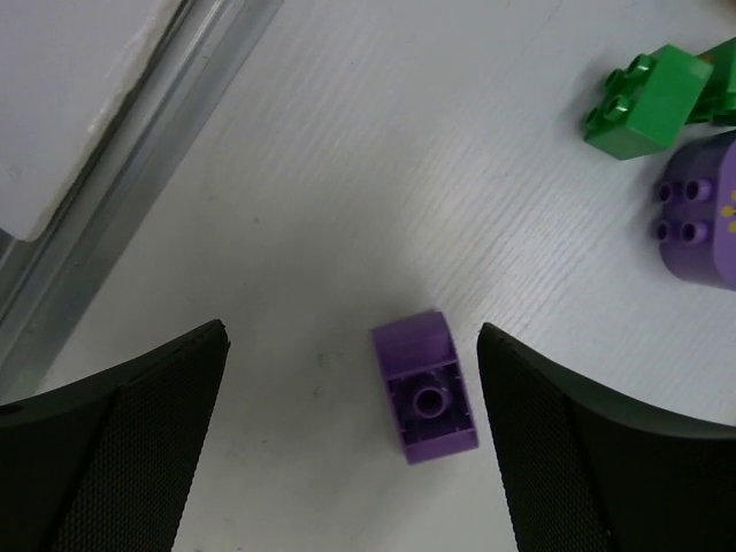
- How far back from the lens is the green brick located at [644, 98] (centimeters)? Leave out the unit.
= 16
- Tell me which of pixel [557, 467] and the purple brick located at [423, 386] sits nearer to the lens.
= pixel [557, 467]
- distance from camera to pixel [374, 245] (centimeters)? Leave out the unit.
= 20
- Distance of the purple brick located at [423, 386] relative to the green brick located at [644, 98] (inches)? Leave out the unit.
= 5
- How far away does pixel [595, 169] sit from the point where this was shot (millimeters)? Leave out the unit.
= 191
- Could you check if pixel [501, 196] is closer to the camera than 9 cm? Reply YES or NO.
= NO.
